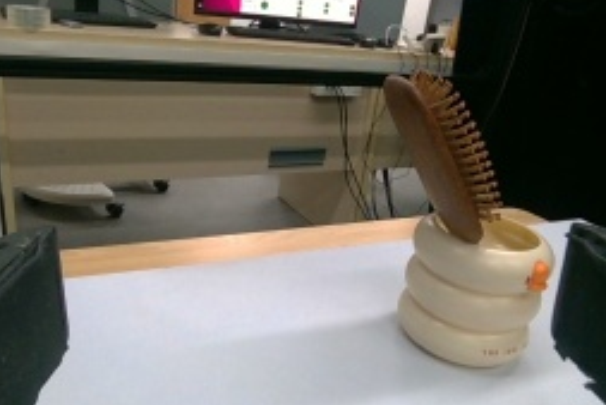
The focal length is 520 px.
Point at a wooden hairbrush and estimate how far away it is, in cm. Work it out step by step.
Position in the image: (439, 135)
Edge pixels: (413, 76), (483, 231)
Size in pixels = √((483 − 413)² + (231 − 76)²) = 170 px
Physical size ≈ 11.8 cm
Depth = focal length × physical size ÷ size in pixels = 520 × 11.8 ÷ 170 = 36.1 cm
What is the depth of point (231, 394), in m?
0.349
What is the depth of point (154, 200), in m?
2.264
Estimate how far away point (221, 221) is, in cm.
212.6
